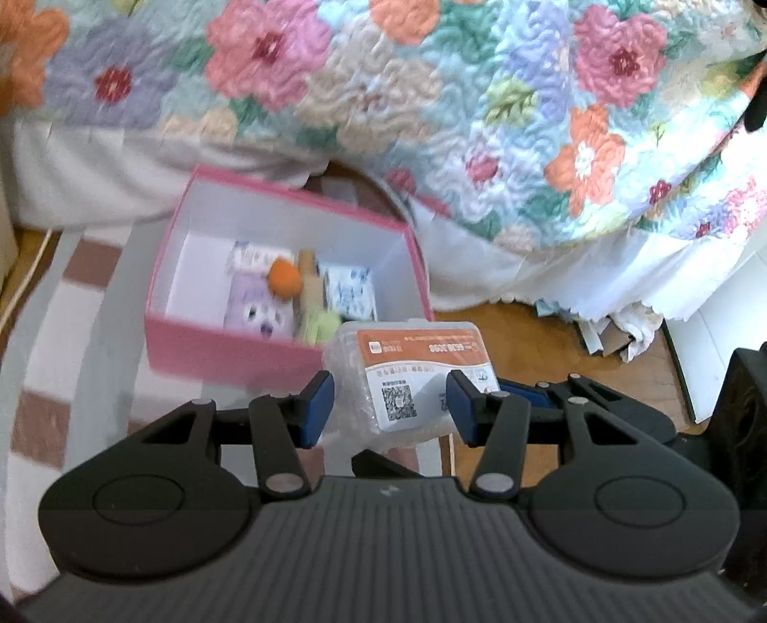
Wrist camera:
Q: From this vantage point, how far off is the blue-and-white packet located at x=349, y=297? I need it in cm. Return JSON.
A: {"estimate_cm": 46.6}
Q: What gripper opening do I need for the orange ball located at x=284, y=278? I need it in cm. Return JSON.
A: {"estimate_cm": 4.3}
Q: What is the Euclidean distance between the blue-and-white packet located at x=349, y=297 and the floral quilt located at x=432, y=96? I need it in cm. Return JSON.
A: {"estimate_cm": 26.8}
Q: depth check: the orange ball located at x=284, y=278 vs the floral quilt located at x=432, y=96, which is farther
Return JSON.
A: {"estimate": "orange ball"}
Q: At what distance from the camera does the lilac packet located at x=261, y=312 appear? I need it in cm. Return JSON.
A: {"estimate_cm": 36.8}
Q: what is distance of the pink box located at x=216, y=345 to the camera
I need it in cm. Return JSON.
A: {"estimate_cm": 27.1}
